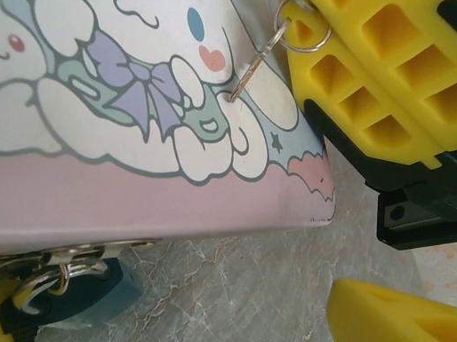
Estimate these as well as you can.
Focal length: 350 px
Question: in terms of distance from the camera, is the padlock near (89, 301) farther or closer than the cartoon-printed box near (121, 193)?
Answer: Farther.

Question: Tell me which way the padlock near (89, 301) should move sideways to be centred in the frame.
Answer: Right.

Question: can you tell me if the cartoon-printed box near (121, 193) is down or up from the padlock near (89, 301) in the picture?
Answer: Up.

Question: The padlock near (89, 301) is fixed in place; which horizontal direction should the key near (255, 60) be shifted to reach it?
Answer: Left.

